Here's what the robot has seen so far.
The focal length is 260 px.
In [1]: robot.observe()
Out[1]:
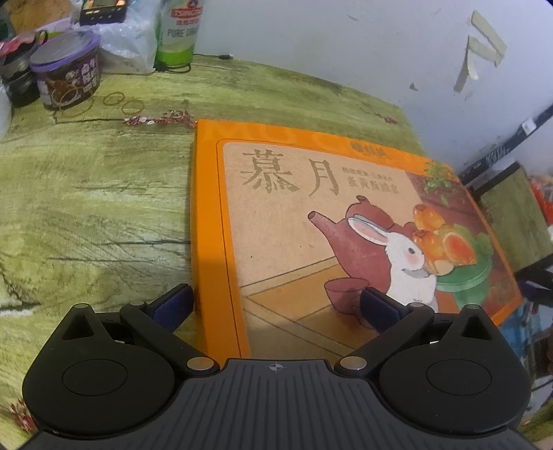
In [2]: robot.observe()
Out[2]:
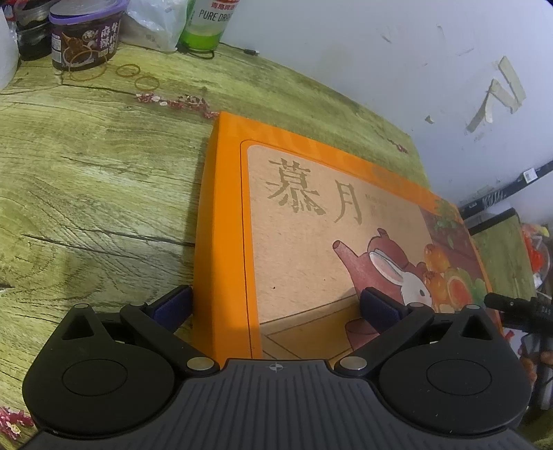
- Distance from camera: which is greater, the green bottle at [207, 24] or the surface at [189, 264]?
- the green bottle at [207, 24]
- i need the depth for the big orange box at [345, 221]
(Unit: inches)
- ~7.2 inches
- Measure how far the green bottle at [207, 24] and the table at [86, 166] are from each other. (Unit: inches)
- ~9.6 inches
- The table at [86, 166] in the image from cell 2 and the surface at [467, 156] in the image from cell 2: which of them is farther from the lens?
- the surface at [467, 156] in the image from cell 2
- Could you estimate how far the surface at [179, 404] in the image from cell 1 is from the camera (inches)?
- ~1.7 inches
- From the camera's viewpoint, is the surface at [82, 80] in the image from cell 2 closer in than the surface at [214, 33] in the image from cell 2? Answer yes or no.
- yes
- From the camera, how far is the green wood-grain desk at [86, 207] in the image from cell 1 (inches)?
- ~7.8 inches
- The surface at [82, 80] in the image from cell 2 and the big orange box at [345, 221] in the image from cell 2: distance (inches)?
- ~12.5 inches
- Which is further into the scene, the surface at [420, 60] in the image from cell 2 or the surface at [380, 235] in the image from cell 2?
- the surface at [420, 60] in the image from cell 2
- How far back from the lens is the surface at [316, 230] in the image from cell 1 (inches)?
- ~6.7 inches
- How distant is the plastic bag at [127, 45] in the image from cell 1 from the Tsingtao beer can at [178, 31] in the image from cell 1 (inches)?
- ~2.9 inches
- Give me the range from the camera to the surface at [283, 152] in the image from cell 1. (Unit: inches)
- ~8.0 inches
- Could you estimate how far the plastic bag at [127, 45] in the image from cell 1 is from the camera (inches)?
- ~9.5 inches
